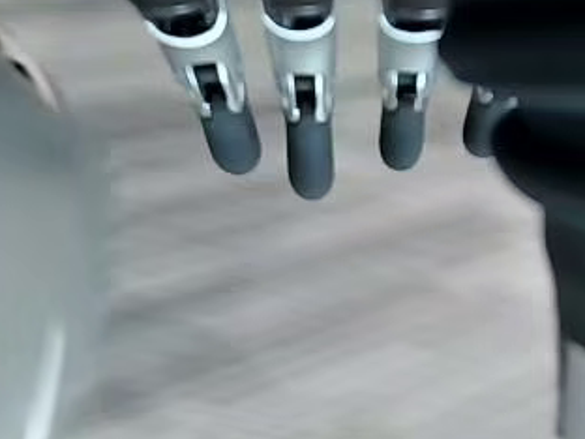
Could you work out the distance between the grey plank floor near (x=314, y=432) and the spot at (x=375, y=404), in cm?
approximately 7.0 centimeters

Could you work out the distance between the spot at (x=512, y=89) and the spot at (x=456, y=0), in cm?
approximately 1.2 centimeters

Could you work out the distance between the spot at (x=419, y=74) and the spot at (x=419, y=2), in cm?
approximately 4.1 centimeters

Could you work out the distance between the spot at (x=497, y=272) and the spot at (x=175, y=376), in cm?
approximately 35.8 centimeters

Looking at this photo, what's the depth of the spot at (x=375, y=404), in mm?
approximately 558 millimeters

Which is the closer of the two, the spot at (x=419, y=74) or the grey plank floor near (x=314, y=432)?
the spot at (x=419, y=74)

